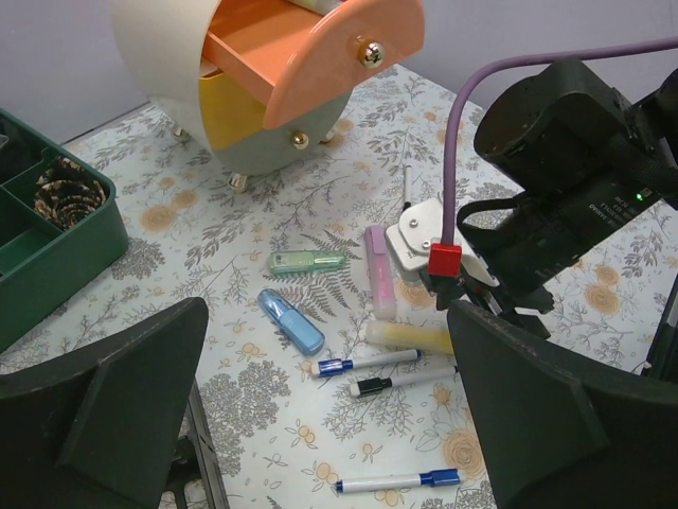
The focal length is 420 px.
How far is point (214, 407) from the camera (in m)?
0.374
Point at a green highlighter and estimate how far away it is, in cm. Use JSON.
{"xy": [283, 262], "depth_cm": 45.5}
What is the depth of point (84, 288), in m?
0.429
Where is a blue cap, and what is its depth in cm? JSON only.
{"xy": [436, 477], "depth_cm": 34.7}
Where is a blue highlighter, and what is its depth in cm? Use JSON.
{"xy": [302, 333], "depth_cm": 40.8}
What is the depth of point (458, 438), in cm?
37.8
